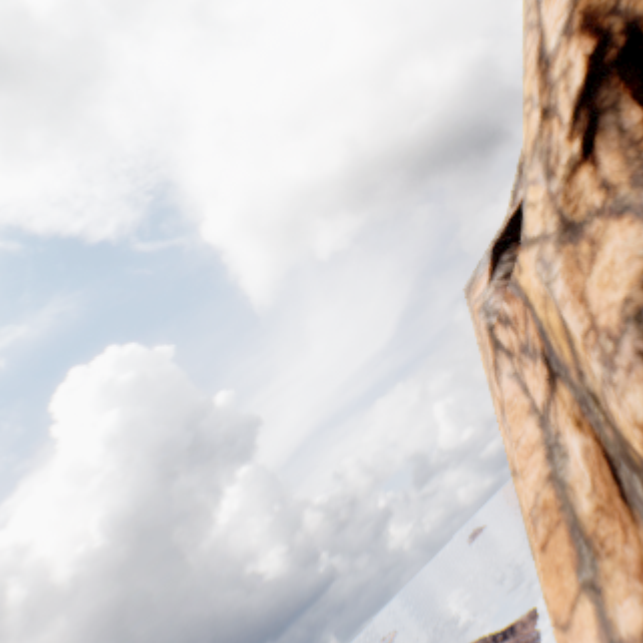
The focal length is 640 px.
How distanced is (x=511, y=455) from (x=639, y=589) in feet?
9.00

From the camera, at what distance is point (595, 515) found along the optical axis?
514 centimetres

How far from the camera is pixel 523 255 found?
5.37 metres

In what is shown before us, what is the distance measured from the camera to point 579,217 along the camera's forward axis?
14.9ft

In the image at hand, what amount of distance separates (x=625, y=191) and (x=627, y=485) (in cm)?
201

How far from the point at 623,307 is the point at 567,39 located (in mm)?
2314

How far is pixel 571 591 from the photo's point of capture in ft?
17.4

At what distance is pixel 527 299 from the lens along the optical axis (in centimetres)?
557

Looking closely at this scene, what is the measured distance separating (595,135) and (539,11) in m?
2.05

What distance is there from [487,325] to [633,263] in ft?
11.4

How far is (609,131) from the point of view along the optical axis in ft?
14.1

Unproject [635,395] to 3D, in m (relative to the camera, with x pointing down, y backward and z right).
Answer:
(0.41, -3.92, 1.96)

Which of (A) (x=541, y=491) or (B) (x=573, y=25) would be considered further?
(A) (x=541, y=491)

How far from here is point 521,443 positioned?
6.25 m

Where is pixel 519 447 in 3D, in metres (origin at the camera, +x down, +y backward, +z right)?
(1.13, -6.27, 1.96)

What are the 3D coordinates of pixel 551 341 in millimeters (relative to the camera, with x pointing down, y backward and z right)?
(120, -5246, 1951)

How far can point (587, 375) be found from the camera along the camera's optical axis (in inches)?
184

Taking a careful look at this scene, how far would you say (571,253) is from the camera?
463 cm

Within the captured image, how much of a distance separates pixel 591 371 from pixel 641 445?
0.68 metres

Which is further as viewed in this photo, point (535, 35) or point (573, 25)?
point (535, 35)
